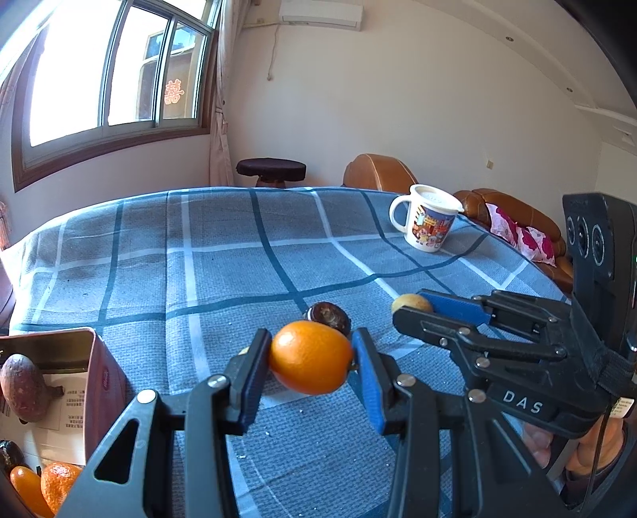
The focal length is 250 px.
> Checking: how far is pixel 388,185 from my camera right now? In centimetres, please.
Around 121.7 centimetres.
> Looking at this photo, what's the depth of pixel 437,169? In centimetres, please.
215.8 centimetres.
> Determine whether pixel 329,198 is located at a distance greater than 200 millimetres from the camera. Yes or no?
yes
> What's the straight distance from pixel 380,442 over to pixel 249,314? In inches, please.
It's about 6.0 inches.
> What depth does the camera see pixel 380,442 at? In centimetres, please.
13.0 centimetres or so.
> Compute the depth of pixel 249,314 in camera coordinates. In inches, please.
About 8.5 inches from the camera.
